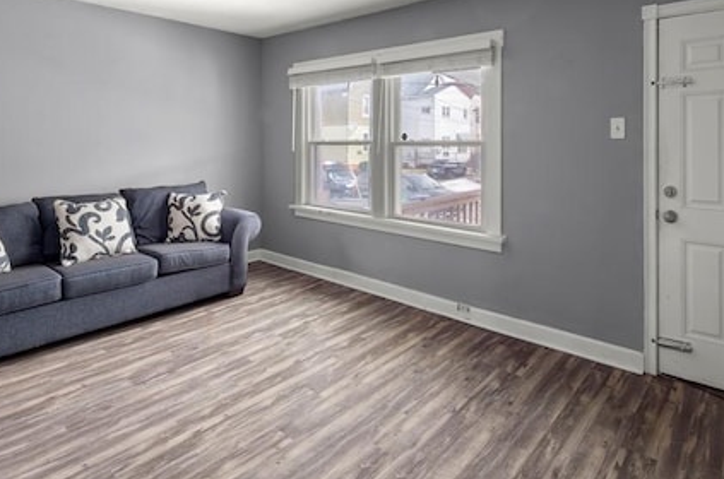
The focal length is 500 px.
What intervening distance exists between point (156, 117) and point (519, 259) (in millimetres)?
3425

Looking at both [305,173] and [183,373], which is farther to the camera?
[305,173]

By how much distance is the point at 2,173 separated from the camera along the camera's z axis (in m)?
3.91

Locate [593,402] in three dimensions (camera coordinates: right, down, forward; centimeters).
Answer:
(118, 82, 245)

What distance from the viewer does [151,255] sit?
3.88 m

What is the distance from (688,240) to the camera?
99.3 inches

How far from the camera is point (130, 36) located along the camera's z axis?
440cm

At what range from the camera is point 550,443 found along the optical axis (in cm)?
215

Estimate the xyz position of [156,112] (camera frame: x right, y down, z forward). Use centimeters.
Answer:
(-182, -115, 464)

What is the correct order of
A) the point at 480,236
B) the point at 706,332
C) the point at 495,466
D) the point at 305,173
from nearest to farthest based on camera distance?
the point at 495,466, the point at 706,332, the point at 480,236, the point at 305,173

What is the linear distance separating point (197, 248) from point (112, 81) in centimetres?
164

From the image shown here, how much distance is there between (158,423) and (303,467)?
31.9 inches

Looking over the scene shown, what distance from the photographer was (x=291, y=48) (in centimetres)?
495

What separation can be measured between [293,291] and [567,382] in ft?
8.19

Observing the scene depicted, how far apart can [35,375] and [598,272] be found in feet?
10.8

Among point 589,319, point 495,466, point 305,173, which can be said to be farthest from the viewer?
point 305,173

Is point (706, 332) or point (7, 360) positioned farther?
point (7, 360)

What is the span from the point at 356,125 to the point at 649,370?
3.06m

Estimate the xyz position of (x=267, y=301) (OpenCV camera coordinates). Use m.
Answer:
(-0.75, 0.50, 4.20)

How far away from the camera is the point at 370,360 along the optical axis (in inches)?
121

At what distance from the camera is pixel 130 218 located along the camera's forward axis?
169 inches

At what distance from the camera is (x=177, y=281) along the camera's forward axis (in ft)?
12.9
